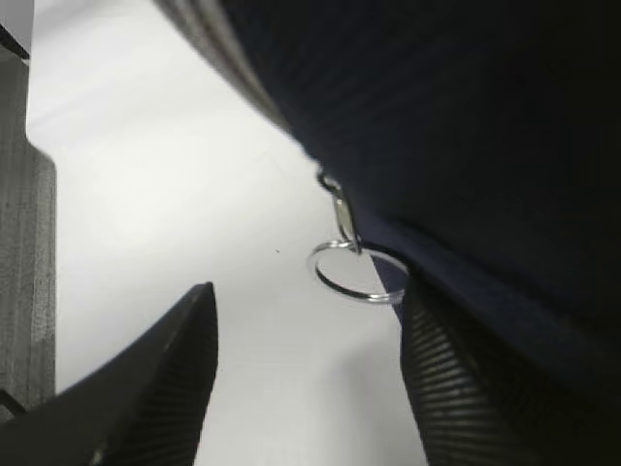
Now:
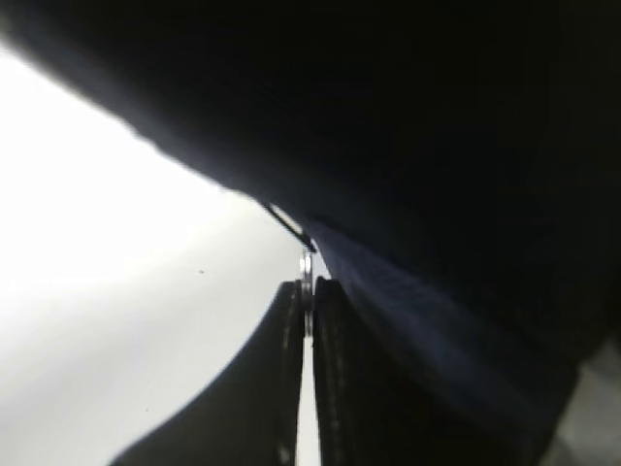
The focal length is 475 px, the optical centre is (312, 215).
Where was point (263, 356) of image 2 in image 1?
on the gripper
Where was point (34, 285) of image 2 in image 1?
[111, 257]
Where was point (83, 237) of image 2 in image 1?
[159, 215]
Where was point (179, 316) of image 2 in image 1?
[256, 294]
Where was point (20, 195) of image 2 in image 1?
[95, 173]
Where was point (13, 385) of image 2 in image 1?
[91, 347]
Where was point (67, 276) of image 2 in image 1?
[144, 250]
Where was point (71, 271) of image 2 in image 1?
[148, 246]
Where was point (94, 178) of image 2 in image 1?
[168, 162]
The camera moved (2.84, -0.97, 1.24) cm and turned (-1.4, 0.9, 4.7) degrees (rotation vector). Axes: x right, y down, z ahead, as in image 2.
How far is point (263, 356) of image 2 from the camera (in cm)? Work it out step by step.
Same point in image 1: it moves with the camera, so can't triangulate
Depth ≈ 8.3 cm
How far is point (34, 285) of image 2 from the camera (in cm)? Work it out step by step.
Same point in image 1: (111, 257)
Lens distortion: small
Without the rotation = (111, 257) rotated by (1.4, -0.9, -4.7) degrees = (106, 262)
Shift in x = 106 - 34 = 72 px
Pixels from centre = 106 - 312 = -206 px
Depth = (focal length × move right - pixels from centre × move ahead) / shift = (475 × 2.84 - (-206) × 1.24) / 72 = (1349 - (-255.44)) / 72 = 1604.44 / 72 = 22.3 cm
